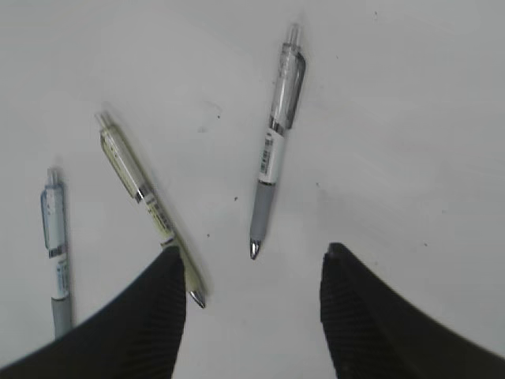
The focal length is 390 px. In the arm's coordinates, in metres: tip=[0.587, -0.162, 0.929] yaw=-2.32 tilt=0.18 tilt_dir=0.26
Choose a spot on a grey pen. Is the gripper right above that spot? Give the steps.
Grey pen: at (292, 67)
Where the gripper would land: (277, 149)
Error right in the image ≈ 0.007 m
Error up in the image ≈ 0.049 m
Image right, in the arm's axes = (cos(yaw), sin(yaw)) = (cos(-2.32), sin(-2.32)) = (-0.681, -0.732)
Image up, in the arm's axes = (-sin(yaw), cos(yaw)) = (0.732, -0.681)
Move = error right · image right + error up · image up = 0.007 · (-0.681, -0.732) + 0.049 · (0.732, -0.681) = (0.031, -0.038) m
New position = tip + move = (0.587, -0.162) + (0.031, -0.038) = (0.618, -0.200) m
Length of the move = √(0.031² + (-0.038)²) = 0.049 m
Lined up (within 0.02 m)? 0.049 ≥ 0.02, so no
